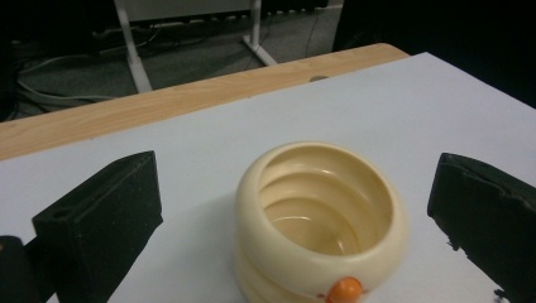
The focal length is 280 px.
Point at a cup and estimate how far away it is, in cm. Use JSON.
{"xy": [320, 243], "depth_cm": 23.6}
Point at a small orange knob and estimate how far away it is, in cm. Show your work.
Position in the image: (347, 289)
Endpoints: (331, 289), (362, 289)
Span in the image = 362 - 331 = 31 px
Physical span ≈ 1.4 cm
Depth = focal length · physical span / span in the image = 280 · 1.4 / 31 = 12.6 cm
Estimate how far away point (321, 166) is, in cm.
20.1
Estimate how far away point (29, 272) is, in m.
0.049
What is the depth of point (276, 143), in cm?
32.5
